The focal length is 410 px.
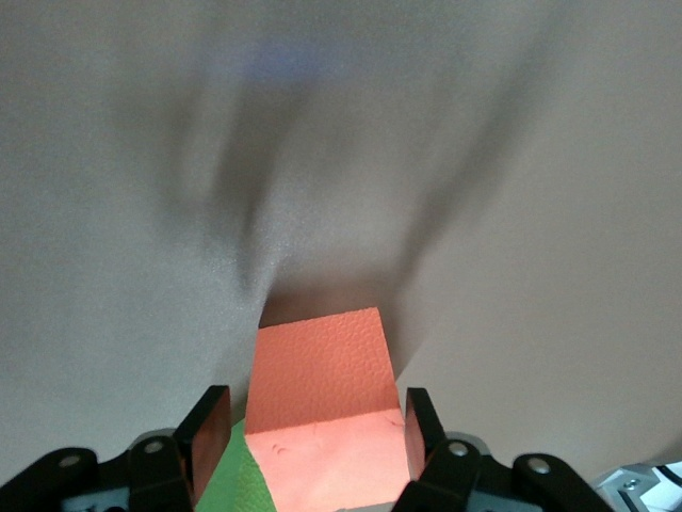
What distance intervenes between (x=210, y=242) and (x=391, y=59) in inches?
3.94

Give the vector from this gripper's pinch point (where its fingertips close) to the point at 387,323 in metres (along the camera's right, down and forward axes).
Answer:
(0.031, -0.031, 0.039)

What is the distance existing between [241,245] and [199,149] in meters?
0.042

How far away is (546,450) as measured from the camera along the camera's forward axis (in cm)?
26.9

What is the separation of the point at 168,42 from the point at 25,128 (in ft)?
0.200

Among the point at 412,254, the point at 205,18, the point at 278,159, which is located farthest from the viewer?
the point at 412,254

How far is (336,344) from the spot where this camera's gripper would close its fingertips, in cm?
2.9

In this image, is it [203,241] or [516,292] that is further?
[516,292]

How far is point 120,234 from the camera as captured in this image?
0.548ft

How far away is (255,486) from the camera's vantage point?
19.8 centimetres

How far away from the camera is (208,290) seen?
185 millimetres

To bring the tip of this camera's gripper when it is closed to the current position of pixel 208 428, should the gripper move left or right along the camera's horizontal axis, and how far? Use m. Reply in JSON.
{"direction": "left", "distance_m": 0.033}

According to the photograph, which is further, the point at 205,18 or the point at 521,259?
the point at 521,259

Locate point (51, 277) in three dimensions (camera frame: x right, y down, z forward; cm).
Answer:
(-12.5, 0.7, 17.5)

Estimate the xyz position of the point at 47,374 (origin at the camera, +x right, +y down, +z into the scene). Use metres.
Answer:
(-0.147, 0.057, 0.202)

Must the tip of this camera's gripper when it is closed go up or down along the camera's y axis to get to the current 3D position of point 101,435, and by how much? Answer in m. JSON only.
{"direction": "down", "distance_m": 0.035}

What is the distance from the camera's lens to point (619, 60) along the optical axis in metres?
0.149

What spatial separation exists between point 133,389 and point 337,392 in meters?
0.125

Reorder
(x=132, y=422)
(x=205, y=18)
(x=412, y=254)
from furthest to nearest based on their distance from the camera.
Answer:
(x=132, y=422) > (x=412, y=254) > (x=205, y=18)

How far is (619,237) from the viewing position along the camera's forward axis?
0.617 ft

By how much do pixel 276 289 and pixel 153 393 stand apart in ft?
0.304

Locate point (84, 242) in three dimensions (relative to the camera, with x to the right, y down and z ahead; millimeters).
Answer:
(-106, -7, 168)

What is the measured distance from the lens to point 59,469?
98mm

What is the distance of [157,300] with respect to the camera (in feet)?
0.607

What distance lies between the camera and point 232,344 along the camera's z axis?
0.662ft

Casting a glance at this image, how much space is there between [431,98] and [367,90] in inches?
0.94

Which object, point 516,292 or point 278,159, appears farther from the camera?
point 516,292
